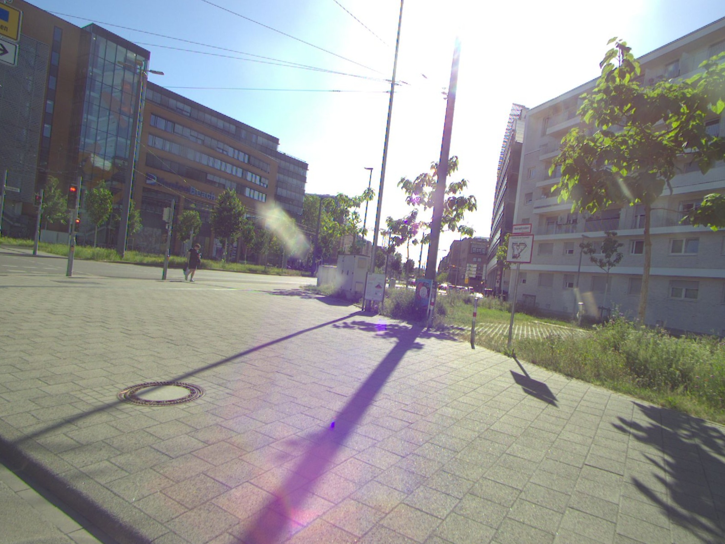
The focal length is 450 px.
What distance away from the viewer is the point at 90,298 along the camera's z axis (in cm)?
1092

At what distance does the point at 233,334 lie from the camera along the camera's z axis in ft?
25.9

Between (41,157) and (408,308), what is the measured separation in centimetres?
6892

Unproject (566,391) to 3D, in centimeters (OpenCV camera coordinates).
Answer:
(288, 163, 613)

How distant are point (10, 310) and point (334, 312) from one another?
7695 millimetres

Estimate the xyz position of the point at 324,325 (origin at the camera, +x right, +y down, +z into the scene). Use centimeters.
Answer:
(-87, 118, 1027)

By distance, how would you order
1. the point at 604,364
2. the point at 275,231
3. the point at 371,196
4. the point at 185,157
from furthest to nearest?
the point at 185,157, the point at 275,231, the point at 371,196, the point at 604,364

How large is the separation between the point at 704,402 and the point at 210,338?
7.53 m

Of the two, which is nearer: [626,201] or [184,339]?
[184,339]

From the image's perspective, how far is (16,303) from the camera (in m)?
8.99

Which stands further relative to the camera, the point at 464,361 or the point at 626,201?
the point at 626,201

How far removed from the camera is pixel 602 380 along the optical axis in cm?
733

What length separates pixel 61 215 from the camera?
5426 cm

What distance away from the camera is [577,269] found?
40.7m

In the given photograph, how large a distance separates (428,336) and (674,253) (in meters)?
31.0

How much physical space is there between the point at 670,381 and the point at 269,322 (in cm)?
758

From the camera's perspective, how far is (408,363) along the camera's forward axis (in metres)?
6.96

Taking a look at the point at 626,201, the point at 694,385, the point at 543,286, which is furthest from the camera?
the point at 543,286

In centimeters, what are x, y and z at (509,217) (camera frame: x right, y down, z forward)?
(1847, -657, 5546)

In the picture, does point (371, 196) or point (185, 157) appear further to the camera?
point (185, 157)

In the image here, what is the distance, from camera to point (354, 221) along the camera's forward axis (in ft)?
86.7

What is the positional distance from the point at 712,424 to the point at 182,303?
11.1m

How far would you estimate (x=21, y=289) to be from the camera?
11.4 metres
